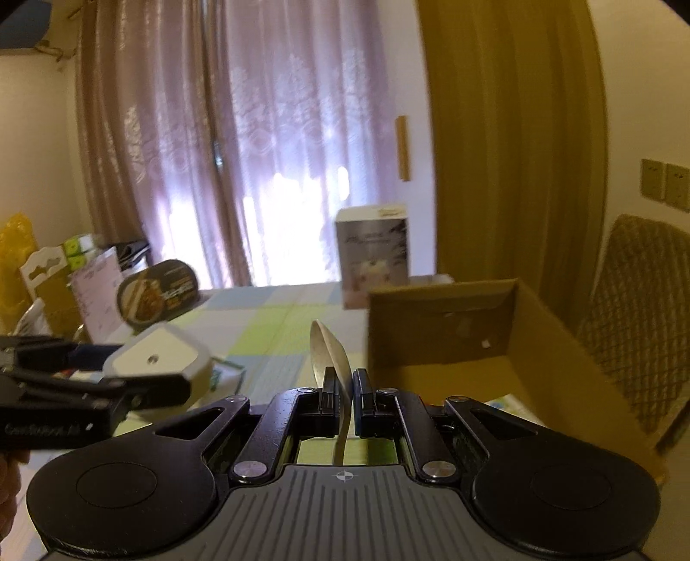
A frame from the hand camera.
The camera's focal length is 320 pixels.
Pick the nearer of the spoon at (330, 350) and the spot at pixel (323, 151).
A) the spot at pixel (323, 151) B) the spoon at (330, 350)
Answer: B
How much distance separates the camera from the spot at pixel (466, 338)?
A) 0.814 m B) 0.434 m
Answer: B
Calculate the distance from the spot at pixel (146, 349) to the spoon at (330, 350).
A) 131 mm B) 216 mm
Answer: A
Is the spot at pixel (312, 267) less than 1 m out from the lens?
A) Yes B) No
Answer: B
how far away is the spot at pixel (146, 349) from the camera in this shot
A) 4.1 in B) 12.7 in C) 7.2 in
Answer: C
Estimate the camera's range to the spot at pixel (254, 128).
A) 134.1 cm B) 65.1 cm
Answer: A
